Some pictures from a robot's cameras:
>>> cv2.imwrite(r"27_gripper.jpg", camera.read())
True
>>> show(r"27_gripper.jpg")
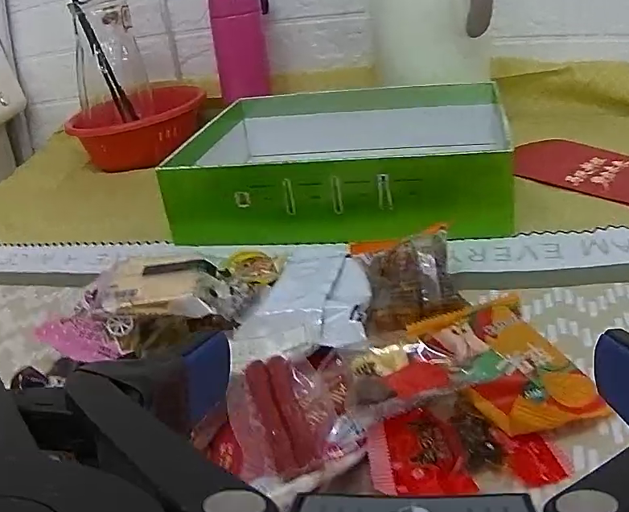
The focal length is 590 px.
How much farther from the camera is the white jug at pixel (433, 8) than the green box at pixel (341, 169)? 0.133 metres
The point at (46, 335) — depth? 0.345 metres
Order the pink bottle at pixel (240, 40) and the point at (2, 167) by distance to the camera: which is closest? the pink bottle at pixel (240, 40)
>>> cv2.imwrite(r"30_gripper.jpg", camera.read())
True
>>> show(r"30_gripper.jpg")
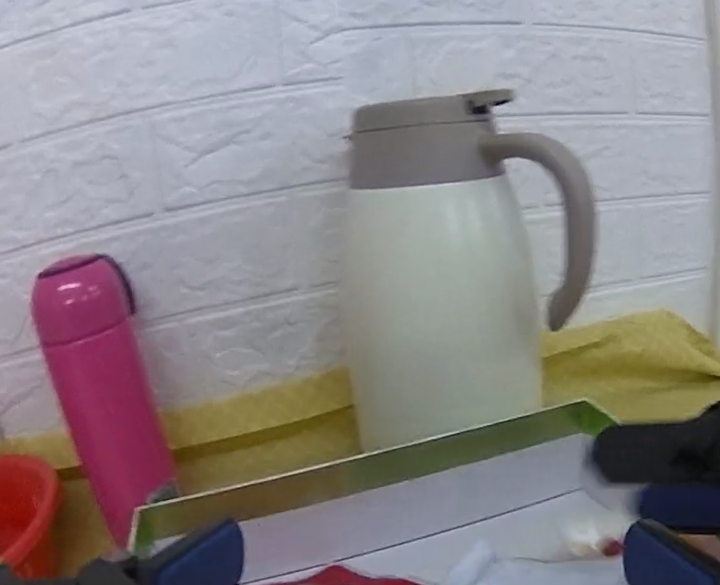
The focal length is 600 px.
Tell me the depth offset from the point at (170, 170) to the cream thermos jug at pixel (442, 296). -0.063 metres
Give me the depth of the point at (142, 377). 0.355 metres
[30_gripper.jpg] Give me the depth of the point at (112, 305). 0.332 metres
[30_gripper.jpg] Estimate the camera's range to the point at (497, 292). 0.333 metres
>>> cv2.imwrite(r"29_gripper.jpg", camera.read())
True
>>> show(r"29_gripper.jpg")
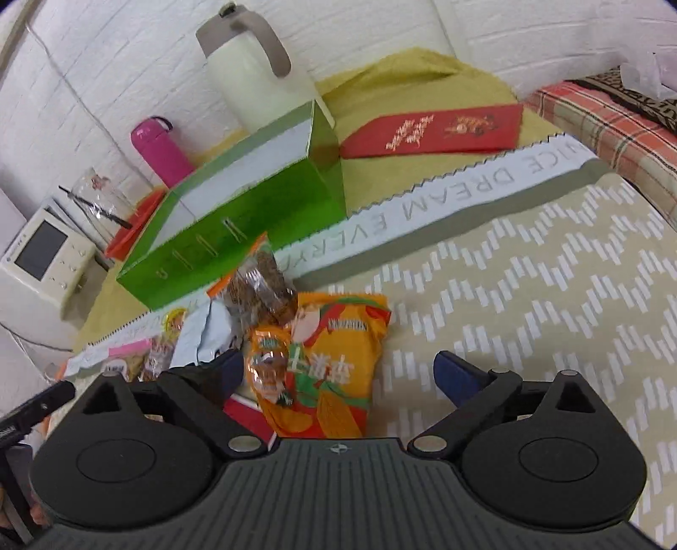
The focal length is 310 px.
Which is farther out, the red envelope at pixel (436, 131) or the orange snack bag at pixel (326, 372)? the red envelope
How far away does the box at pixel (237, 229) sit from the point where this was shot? 0.267 metres
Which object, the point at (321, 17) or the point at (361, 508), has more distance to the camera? the point at (321, 17)
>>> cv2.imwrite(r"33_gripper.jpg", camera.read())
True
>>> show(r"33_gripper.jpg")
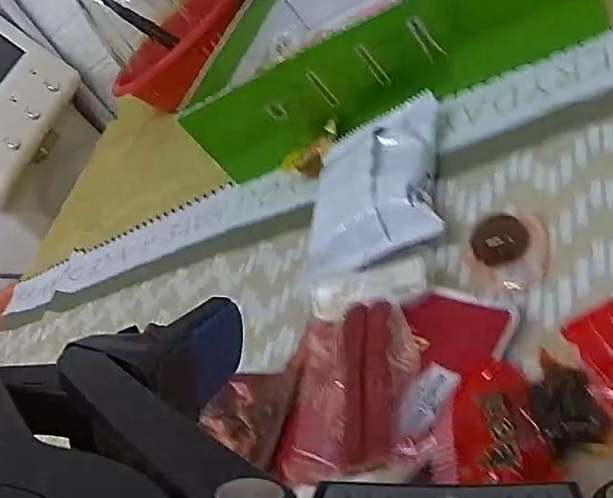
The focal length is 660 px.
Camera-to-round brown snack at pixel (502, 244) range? 0.261 metres
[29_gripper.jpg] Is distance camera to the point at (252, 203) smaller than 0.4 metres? yes
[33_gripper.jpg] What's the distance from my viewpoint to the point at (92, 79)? 0.904 metres
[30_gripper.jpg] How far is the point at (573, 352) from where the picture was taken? 0.464 metres
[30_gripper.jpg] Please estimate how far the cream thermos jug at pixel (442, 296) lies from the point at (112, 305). 0.192 metres
